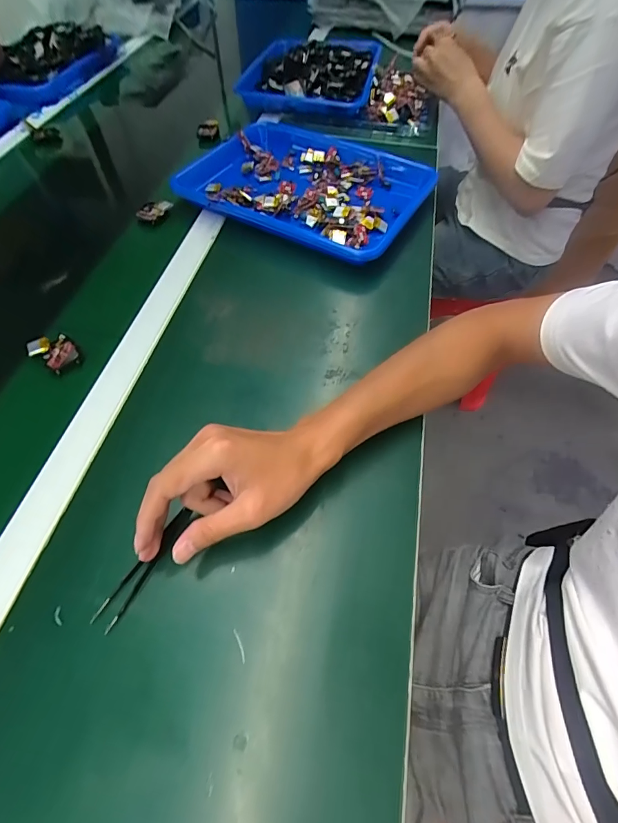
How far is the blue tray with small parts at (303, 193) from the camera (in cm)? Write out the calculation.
Edges: (201, 157), (406, 225)
Real size ≈ 33.1 cm
Size in the image = √((406 - 201)² + (225 - 157)²) = 216 px
Focal length ≈ 390 px
Depth = focal length × real size / size in the image = 390 × 33.1 / 216 = 59.8 cm
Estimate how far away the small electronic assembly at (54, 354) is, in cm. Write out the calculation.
Edges: (35, 339), (75, 365)
Real size ≈ 5.2 cm
Size in the image = √((75 - 35)² + (365 - 339)²) = 48 px
Depth = focal length × real size / size in the image = 390 × 5.2 / 48 = 42.2 cm
